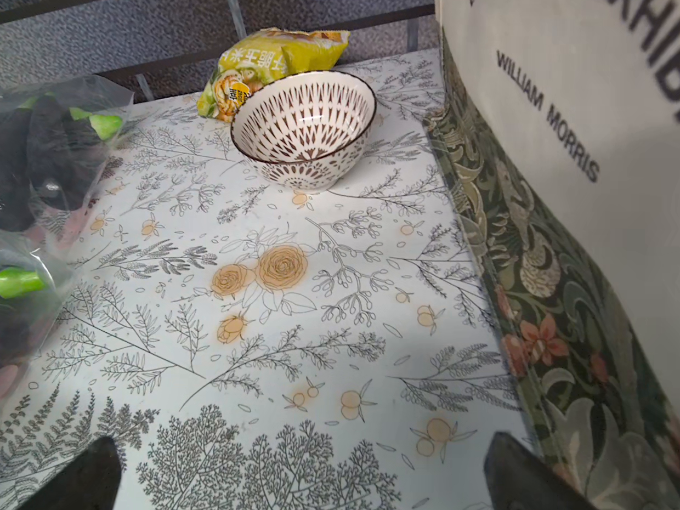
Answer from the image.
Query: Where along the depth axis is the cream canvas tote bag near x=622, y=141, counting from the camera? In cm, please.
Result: ~12.5 cm
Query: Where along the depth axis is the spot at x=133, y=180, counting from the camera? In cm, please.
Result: ~36.2 cm
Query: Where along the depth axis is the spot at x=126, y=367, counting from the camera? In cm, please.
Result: ~23.9 cm
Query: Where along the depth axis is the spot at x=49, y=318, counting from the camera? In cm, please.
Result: ~27.0 cm
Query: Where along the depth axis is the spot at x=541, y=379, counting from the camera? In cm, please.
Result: ~20.8 cm
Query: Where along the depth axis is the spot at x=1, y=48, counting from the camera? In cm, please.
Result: ~43.0 cm
